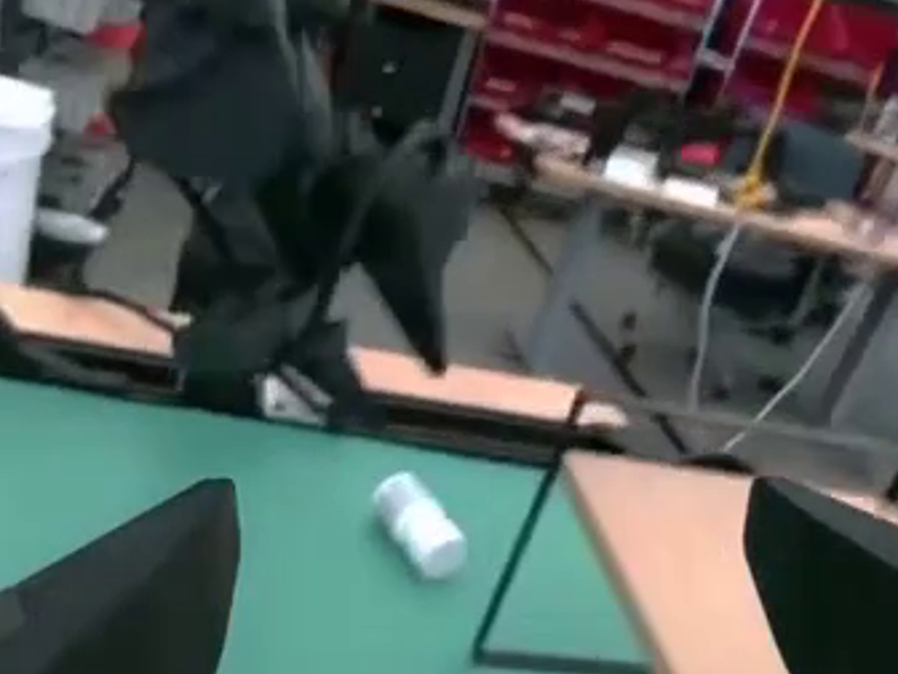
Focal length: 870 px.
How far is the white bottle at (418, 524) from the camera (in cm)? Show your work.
True span ≈ 7.4 cm
Edges: (385, 480), (452, 570)
Span in the image = √((452 − 385)² + (570 − 480)²) = 112 px
Distance from the camera = focal length × true span / span in the image = 870 × 7.4 / 112 = 57.5 cm
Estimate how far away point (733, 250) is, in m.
3.124
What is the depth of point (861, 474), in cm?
294.5
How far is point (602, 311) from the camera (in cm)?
368.3
